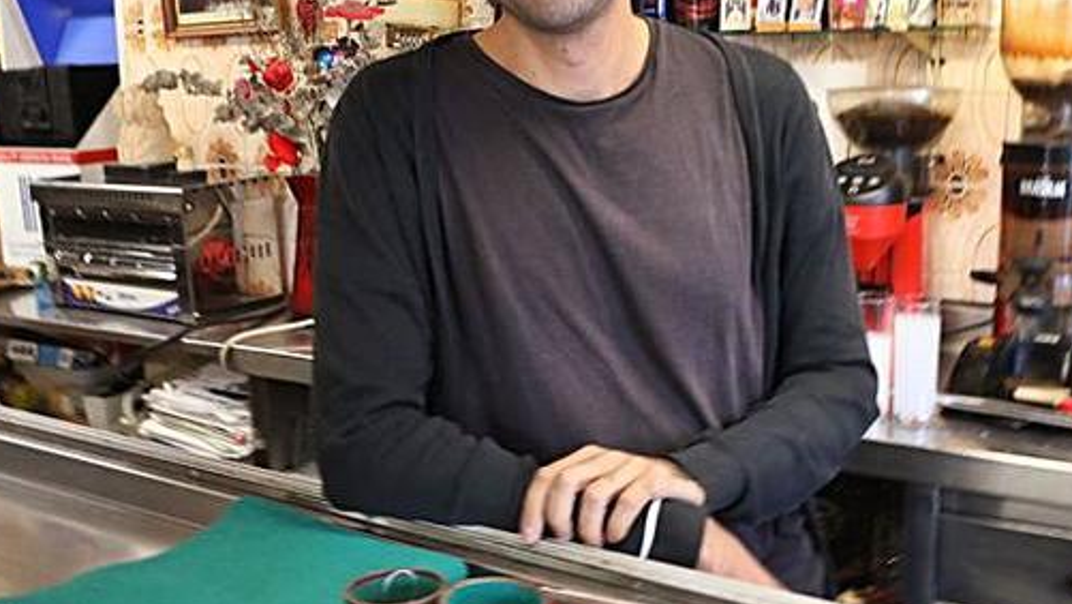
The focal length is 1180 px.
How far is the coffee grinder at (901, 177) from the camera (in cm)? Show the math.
Edges: (893, 86), (901, 294)
Physical span ~ 39.0 cm
Span in the image = sqrt((901 - 893)**2 + (294 - 86)**2) = 208 px
Distance = focal length * physical span / span in the image = 1180 * 39.0 / 208 = 221.2 cm
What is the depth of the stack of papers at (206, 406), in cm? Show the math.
Edges: (136, 417), (253, 417)
Physical span ~ 26.2 cm
Span in the image = 253 - 136 = 117 px
Distance = focal length * physical span / span in the image = 1180 * 26.2 / 117 = 264.2 cm
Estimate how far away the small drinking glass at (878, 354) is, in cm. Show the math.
Edges: (865, 291), (887, 417)
Physical span ~ 21.6 cm
Span in the image = sqrt((887 - 865)**2 + (417 - 291)**2) = 128 px
Distance = focal length * physical span / span in the image = 1180 * 21.6 / 128 = 199.1 cm
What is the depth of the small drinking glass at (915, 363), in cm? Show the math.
Edges: (917, 301), (913, 426)
Physical span ~ 20.4 cm
Span in the image = sqrt((917 - 913)**2 + (426 - 301)**2) = 125 px
Distance = focal length * physical span / span in the image = 1180 * 20.4 / 125 = 192.6 cm
